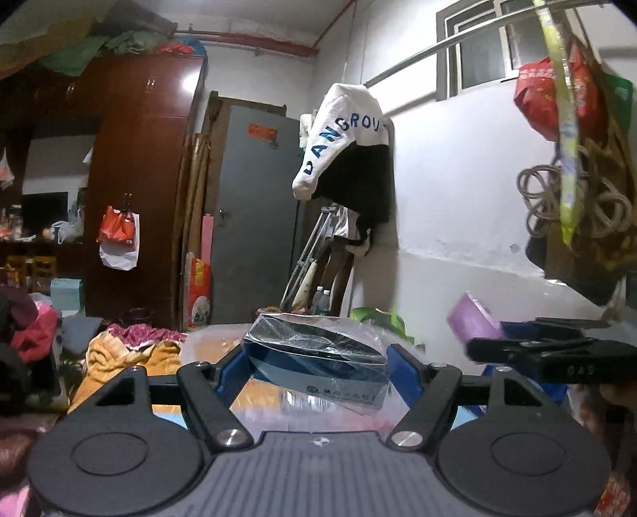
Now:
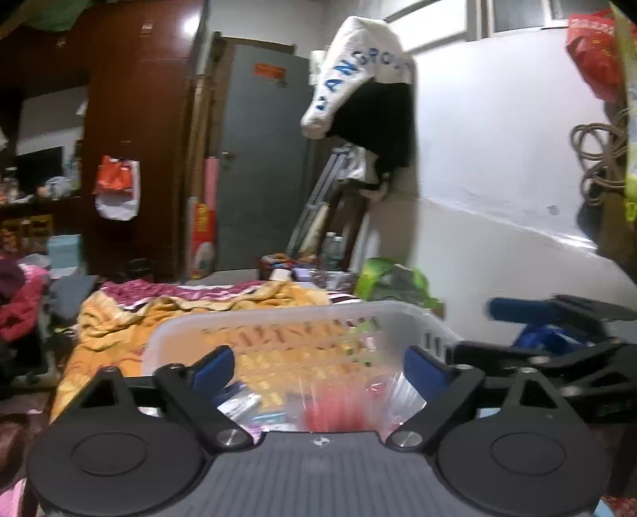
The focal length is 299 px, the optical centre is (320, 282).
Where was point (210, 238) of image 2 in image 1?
[206, 293]
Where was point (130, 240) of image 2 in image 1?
[130, 289]
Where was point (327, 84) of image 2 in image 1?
[314, 149]
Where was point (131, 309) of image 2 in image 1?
[137, 349]
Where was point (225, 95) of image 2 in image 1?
[221, 154]
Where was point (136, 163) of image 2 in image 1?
[137, 216]
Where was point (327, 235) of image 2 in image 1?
[317, 289]
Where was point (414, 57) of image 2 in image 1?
[391, 118]
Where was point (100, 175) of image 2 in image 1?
[104, 224]
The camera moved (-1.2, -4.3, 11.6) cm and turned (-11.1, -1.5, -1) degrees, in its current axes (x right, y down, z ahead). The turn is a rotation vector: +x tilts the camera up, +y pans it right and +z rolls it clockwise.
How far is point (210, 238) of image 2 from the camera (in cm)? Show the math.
In image 1: (206, 293)
Lens distortion: too large to triangulate
Depth by eye ≈ 234.2 cm
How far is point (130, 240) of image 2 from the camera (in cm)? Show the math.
In image 1: (130, 289)
Lens distortion: too large to triangulate
Depth by eye ≈ 189.3 cm
